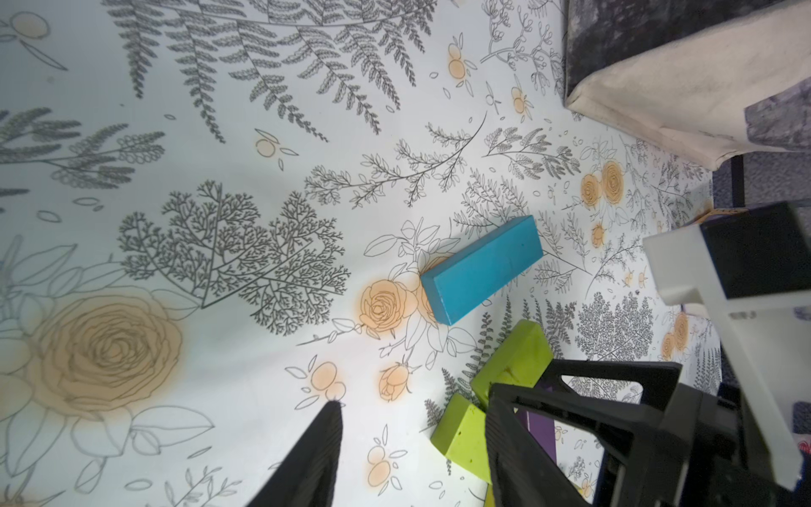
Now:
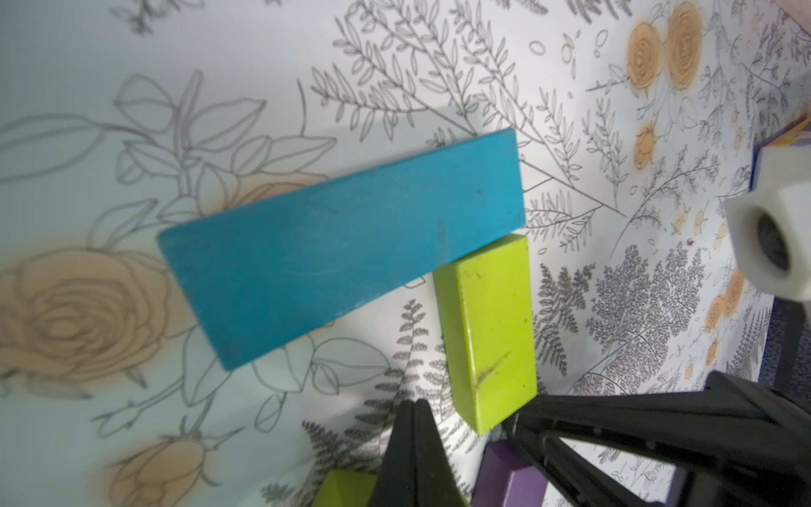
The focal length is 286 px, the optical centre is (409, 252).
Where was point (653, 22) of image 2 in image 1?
[593, 173]
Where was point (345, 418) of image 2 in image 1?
[458, 370]
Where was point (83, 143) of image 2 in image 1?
[391, 243]
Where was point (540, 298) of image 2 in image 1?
[547, 319]
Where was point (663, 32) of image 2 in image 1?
[599, 177]
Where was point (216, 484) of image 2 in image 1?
[410, 392]
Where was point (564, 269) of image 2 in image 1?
[558, 303]
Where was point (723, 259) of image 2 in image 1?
[665, 306]
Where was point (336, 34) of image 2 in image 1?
[462, 199]
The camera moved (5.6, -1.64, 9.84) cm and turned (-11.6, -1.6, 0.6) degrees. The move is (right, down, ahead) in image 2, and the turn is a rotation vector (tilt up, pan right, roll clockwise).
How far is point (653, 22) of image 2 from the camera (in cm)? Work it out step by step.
In image 1: (593, 173)
Lens distortion: small, but non-square pixels can throw off triangulation
Depth ~ 13.3 cm
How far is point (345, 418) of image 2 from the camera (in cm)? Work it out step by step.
In image 1: (458, 370)
Lens distortion: small, but non-square pixels can throw off triangulation
Depth ~ 8.8 cm
